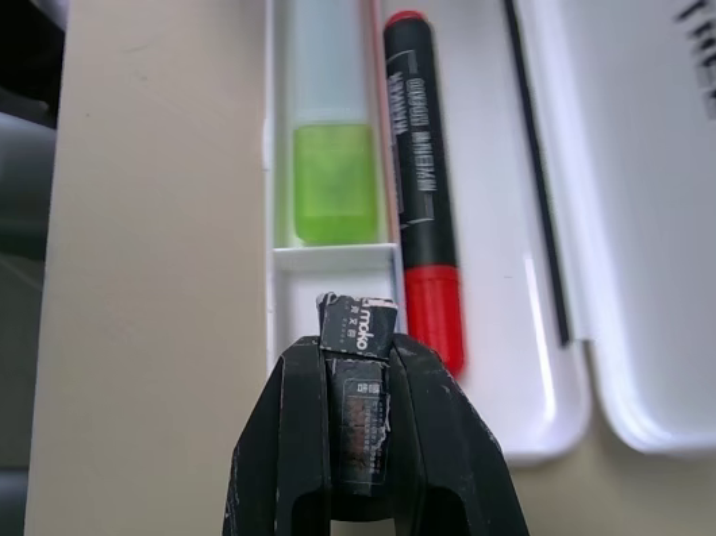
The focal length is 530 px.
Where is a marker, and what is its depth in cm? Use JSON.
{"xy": [432, 284], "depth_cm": 15.2}
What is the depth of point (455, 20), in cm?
19.0
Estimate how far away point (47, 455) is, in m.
0.157
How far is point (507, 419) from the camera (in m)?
0.148
